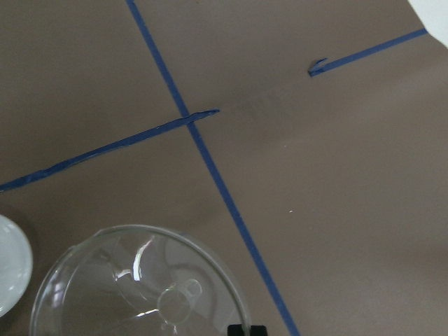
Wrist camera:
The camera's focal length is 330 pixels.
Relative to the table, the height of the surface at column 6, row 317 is zero centimetres.
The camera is thirty-six centimetres above the table.
